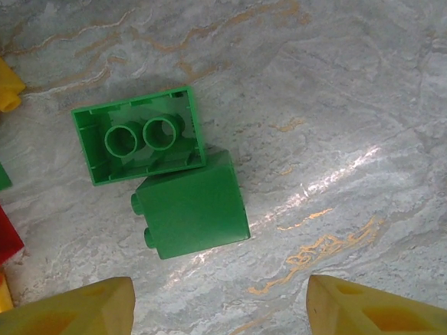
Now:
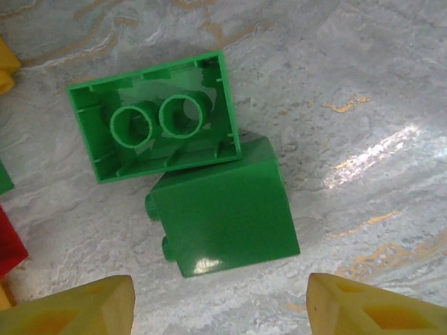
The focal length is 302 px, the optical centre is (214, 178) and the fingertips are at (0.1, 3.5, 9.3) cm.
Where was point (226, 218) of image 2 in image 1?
[195, 212]
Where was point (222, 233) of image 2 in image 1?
[192, 226]
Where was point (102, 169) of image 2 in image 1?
[96, 174]
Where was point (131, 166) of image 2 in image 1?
[119, 172]
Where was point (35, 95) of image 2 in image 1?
[40, 115]
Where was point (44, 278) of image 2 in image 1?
[39, 272]
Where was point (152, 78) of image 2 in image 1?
[137, 104]
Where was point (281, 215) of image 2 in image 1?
[237, 210]
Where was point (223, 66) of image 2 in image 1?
[192, 96]
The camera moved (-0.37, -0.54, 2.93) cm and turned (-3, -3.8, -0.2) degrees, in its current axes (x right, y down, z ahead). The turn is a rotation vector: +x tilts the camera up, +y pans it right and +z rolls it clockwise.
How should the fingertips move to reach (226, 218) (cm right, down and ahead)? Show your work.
In image 1: (195, 212)
Lens distortion: small
Corrected for the turn = (195, 212) rotated by (3, 3.8, 0.2) degrees = (215, 196)
Parallax in y = 196 - 218 = -22 px
Pixels from centre = 196 - 178 = 18 px
Depth = (focal length × move down - pixels from centre × move ahead) / parallax = (302 × (-0.54) - 18 × 2.93) / (-22) = (-163.08 - 52.74) / (-22) = -215.82 / (-22) = 9.8 cm
Right of the camera = (x - centre x) × depth / focal length = (226 - 214) × 9.8 / 302 = 0.4 cm
Down from the camera = (y - centre y) × depth / focal length = (218 - 178) × 9.8 / 302 = 1.3 cm
Offset = (right, down, depth) - fingertips = (0.4, 1.3, 9.8) - (0.1, 3.5, 9.3) = (0.3, -2.2, 0.5) cm
Would closing now pinch that exact spot? maybe
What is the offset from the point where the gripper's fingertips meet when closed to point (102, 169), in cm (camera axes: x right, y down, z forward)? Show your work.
In image 1: (96, 174)
Lens distortion: small
Corrected for the turn = (96, 174) rotated by (3, 3.8, 0.2) degrees = (118, 158)
Parallax in x = 118 - 102 = 16 px
Pixels from centre = 118 - 214 = -96 px
Depth = (focal length × move right - pixels from centre × move ahead) / parallax = (302 × (-0.37) - (-96) × 2.93) / 16 = (-111.74 - (-281.28)) / 16 = 169.54 / 16 = 10.6 cm
Right of the camera = (x - centre x) × depth / focal length = (102 - 214) × 10.6 / 302 = -3.9 cm
Down from the camera = (y - centre y) × depth / focal length = (169 - 178) × 10.6 / 302 = -0.3 cm
Offset = (right, down, depth) - fingertips = (-3.9, -0.3, 10.6) - (0.1, 3.5, 9.3) = (-4.0, -3.8, 1.3) cm
Would closing now pinch that exact spot? no
